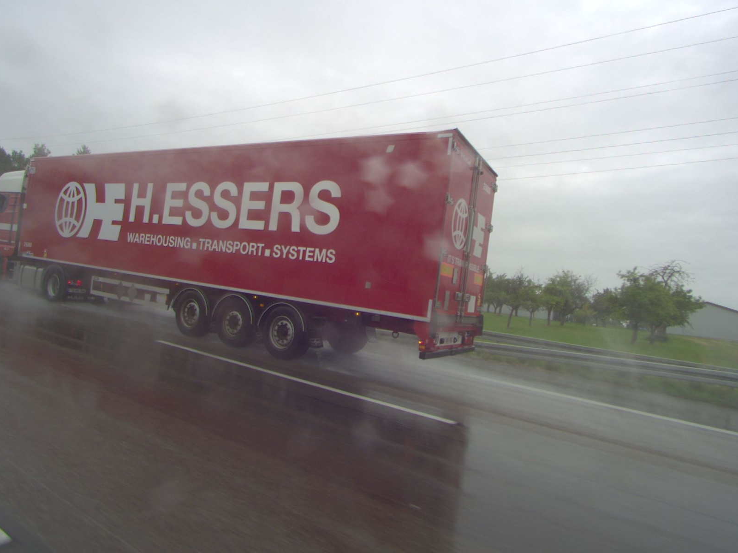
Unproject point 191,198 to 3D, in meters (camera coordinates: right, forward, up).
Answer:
(-3.88, 10.01, 1.64)

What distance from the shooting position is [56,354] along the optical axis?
11.7m

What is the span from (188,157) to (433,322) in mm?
6767

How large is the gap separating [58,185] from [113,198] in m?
2.80

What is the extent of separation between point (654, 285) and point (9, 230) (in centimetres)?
3360

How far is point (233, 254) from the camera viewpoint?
30.4 ft

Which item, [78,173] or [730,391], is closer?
[730,391]

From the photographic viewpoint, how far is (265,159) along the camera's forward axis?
9.02 meters

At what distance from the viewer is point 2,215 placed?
14558mm

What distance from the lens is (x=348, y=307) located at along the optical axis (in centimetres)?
772

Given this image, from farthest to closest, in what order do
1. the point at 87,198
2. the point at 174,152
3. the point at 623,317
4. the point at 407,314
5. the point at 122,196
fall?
1. the point at 623,317
2. the point at 87,198
3. the point at 122,196
4. the point at 174,152
5. the point at 407,314

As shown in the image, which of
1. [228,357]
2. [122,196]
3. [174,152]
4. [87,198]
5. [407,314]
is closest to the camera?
[407,314]

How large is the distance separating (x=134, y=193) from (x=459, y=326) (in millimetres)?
8712

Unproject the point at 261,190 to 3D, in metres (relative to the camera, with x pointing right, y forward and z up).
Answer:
(-2.12, 9.02, 1.62)

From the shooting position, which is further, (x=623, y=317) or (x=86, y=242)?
(x=623, y=317)

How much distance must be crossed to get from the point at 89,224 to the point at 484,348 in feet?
34.9

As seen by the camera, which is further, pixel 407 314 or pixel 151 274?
pixel 151 274

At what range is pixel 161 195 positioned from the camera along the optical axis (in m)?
10.6

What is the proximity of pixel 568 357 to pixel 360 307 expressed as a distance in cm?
753

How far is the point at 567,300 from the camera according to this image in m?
54.3

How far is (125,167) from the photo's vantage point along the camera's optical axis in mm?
11411

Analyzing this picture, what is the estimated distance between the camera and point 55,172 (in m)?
13.0

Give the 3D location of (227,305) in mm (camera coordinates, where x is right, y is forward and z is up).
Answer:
(-2860, 9185, -577)
